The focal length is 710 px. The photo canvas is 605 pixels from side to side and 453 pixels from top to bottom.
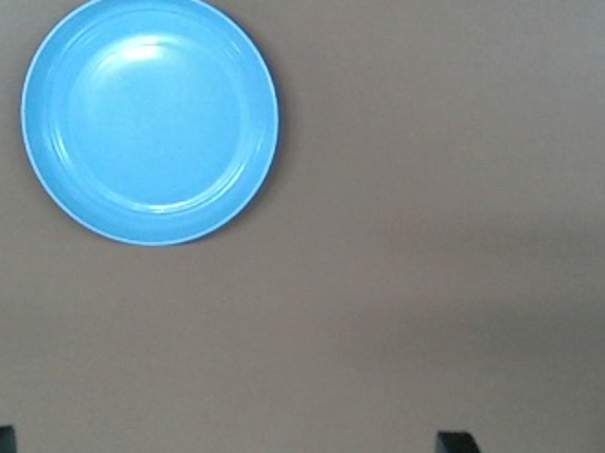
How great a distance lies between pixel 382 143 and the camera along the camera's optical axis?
0.578 metres

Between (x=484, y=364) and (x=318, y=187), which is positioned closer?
(x=318, y=187)

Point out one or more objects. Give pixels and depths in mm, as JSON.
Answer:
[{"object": "light blue plate", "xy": [151, 114], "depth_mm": 558}]

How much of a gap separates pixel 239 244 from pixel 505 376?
25.8cm

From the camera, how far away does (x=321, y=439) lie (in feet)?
2.079

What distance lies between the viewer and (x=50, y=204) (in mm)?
577

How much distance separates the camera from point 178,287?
597 mm

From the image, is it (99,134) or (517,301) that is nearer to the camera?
(99,134)

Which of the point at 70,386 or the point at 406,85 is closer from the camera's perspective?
the point at 406,85

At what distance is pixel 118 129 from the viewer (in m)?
0.559

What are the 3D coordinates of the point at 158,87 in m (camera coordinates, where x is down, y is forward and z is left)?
(-0.110, 0.554, 0.114)

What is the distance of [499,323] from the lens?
2.021ft

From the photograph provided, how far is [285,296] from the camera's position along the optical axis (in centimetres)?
60.3

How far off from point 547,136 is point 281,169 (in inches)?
8.61

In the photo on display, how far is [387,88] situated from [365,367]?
0.238 meters

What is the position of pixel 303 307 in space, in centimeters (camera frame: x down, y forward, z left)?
(6.8, 60.5, 0.0)

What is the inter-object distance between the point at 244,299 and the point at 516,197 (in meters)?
0.241

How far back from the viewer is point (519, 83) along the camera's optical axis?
1.874 feet
